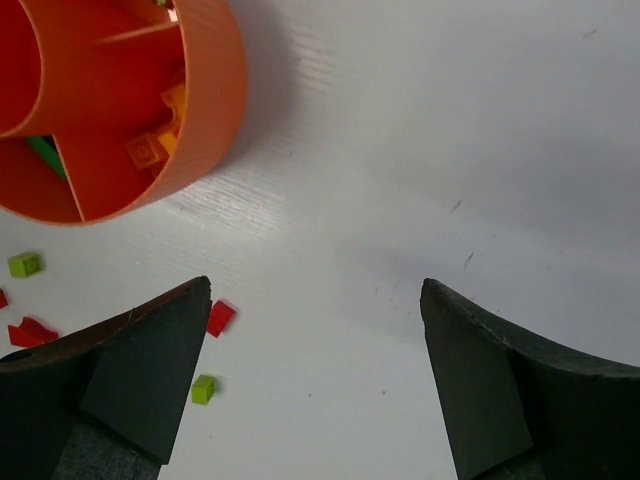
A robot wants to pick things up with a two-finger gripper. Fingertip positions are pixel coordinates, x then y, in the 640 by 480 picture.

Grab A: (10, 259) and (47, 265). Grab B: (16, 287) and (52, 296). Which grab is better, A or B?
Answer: A

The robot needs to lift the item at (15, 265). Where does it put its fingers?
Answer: [[4, 265], [56, 265]]

